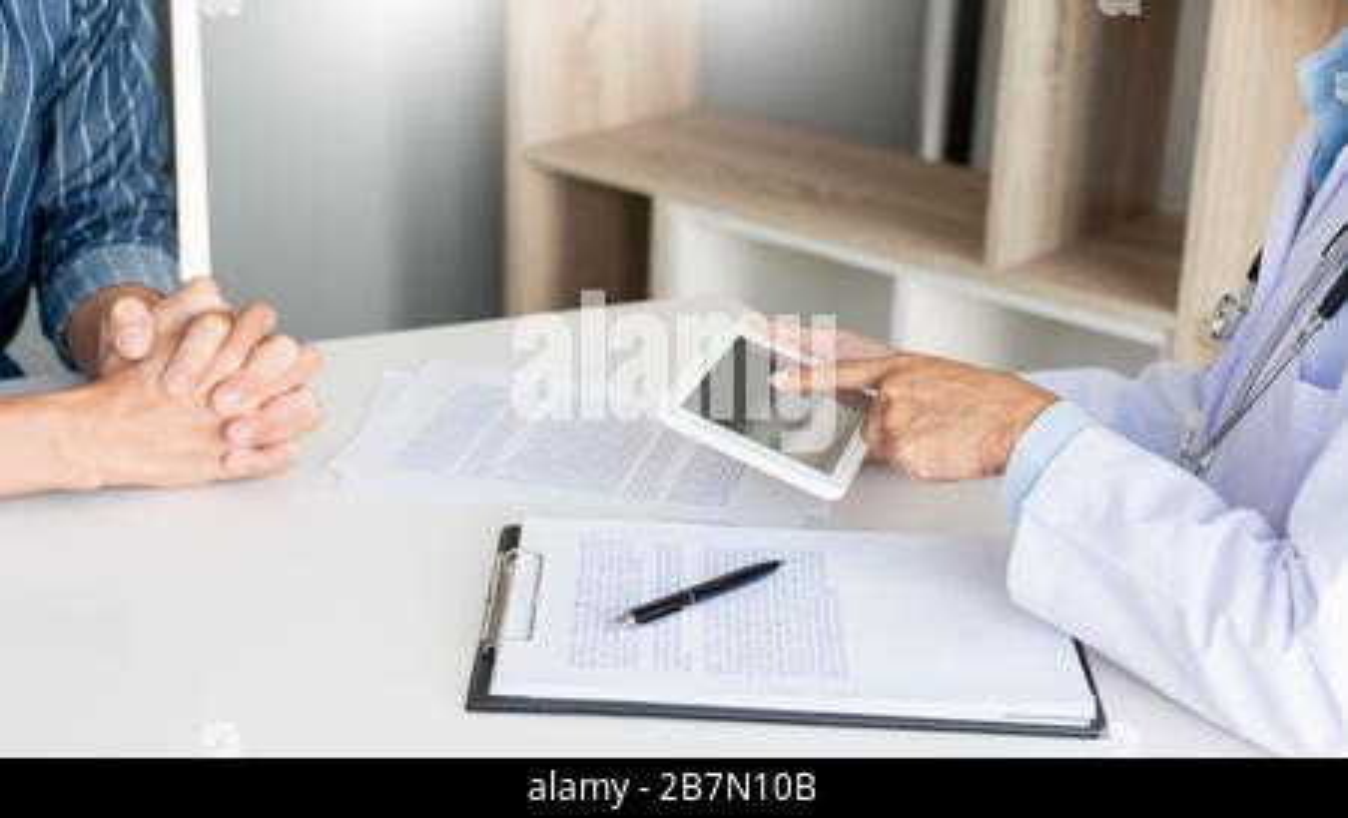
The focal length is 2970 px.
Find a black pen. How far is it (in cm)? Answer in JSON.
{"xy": [699, 594], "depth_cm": 158.1}
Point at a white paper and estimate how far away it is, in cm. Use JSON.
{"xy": [792, 627], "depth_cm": 156.0}
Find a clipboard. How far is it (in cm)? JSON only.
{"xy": [684, 711], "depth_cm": 149.0}
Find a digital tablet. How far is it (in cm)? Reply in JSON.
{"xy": [768, 414], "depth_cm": 170.1}
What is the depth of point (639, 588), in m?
1.596
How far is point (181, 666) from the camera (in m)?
1.534
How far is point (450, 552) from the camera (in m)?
1.666
